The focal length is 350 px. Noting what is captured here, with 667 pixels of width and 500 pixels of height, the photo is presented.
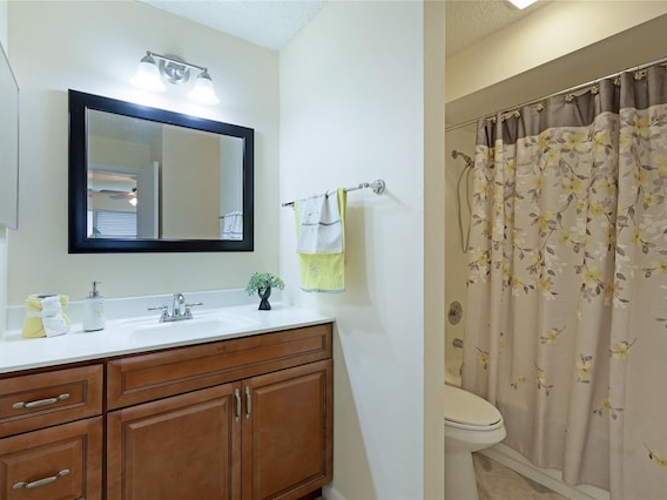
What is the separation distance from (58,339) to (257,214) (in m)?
1.17

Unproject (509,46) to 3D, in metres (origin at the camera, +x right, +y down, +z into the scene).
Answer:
(0.92, -1.07, 1.85)

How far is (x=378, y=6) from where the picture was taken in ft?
4.88

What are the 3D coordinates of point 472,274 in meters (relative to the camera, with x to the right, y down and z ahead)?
(0.88, 0.15, 2.23)

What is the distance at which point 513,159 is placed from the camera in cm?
208

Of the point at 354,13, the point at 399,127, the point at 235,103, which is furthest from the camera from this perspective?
the point at 235,103

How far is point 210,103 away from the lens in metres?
1.94

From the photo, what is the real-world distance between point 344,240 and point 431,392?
71 cm

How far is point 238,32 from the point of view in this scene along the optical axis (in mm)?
2015

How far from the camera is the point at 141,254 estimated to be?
1.74 m

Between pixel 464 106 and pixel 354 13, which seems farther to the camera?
pixel 464 106

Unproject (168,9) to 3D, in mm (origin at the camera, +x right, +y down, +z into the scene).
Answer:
(-881, -1280, 1822)

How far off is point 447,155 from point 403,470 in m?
2.15

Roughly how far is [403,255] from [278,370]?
0.74m

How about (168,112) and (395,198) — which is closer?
(395,198)

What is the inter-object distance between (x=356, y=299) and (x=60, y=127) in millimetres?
1572

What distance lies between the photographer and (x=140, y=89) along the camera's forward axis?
1.75 m

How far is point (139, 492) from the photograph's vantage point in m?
1.19

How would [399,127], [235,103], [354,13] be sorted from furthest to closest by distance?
[235,103]
[354,13]
[399,127]

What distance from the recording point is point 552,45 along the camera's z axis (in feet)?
5.48

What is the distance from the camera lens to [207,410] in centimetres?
134

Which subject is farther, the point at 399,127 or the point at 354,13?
the point at 354,13

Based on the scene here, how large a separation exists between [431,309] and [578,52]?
1363 millimetres
